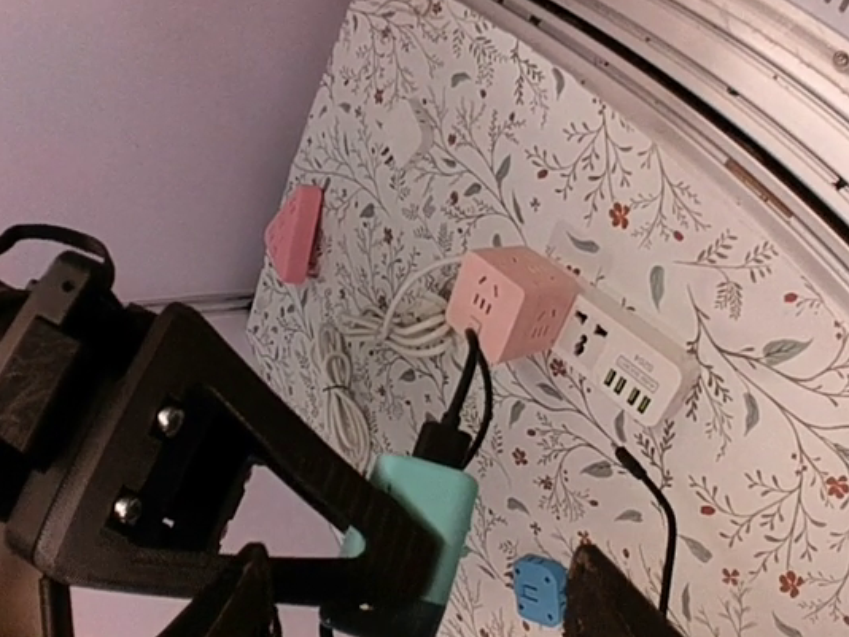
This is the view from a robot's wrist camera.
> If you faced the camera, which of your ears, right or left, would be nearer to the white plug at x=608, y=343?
left
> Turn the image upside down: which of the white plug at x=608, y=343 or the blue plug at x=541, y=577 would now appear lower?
the white plug
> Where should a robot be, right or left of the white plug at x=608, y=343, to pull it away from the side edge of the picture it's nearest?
left
